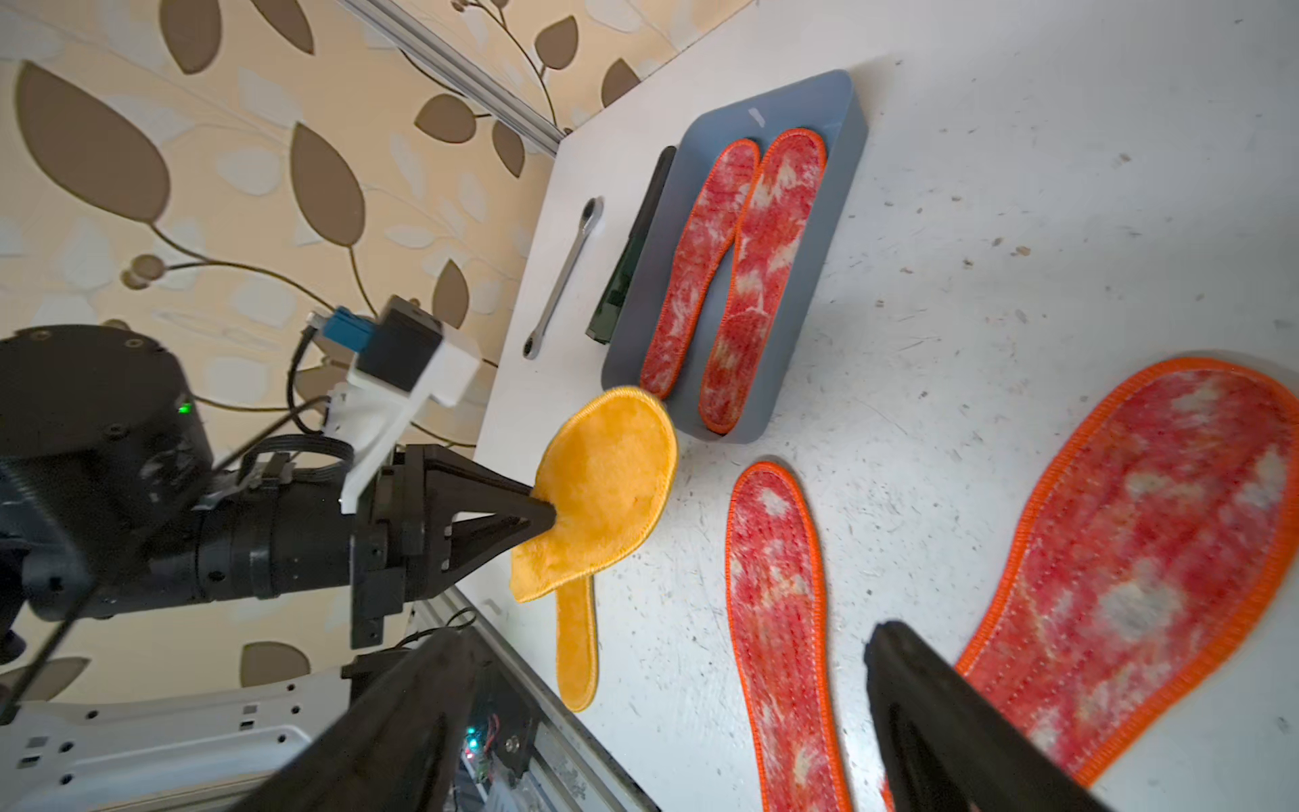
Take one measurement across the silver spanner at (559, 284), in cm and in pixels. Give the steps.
Physical size ≈ 22.7 cm
Endpoints: (528, 358), (598, 197)
Size in pixels = √((598 − 528)² + (358 − 197)²) = 176 px
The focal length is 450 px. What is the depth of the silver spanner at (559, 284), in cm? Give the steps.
Depth = focal length × physical size / size in pixels = 450 × 22.7 / 176 = 58.0 cm
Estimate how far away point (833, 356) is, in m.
0.314
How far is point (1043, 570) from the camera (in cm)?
20.6
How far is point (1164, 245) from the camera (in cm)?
20.8
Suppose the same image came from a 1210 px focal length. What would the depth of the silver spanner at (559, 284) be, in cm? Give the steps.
Depth = focal length × physical size / size in pixels = 1210 × 22.7 / 176 = 156.1 cm
